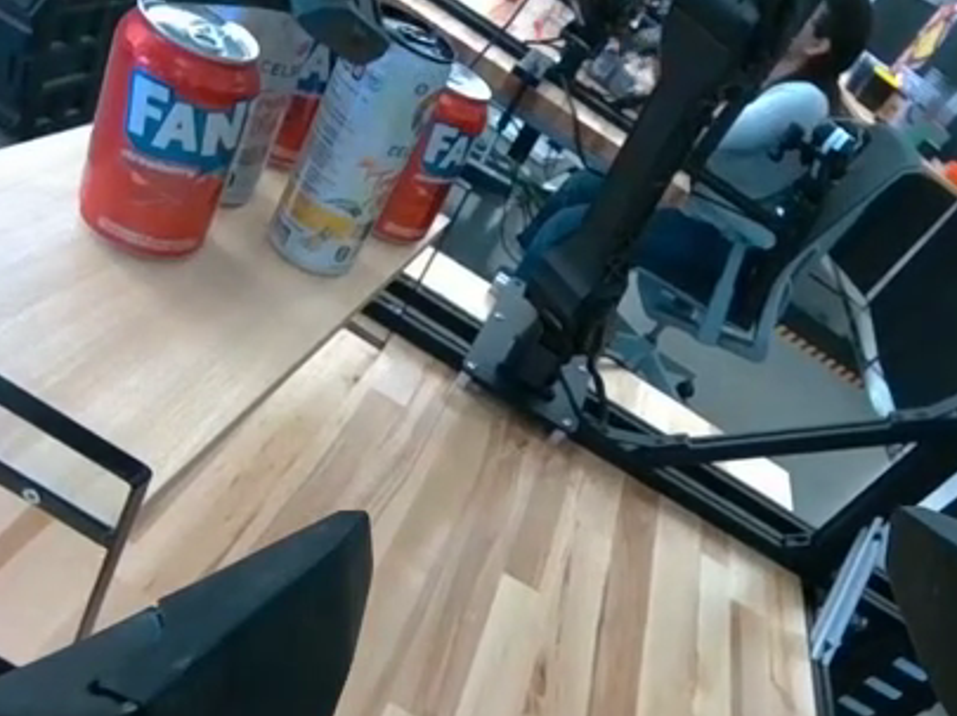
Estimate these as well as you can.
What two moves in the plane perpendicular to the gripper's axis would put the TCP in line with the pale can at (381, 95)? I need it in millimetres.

left: 111 and up: 76

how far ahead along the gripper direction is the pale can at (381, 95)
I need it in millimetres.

345

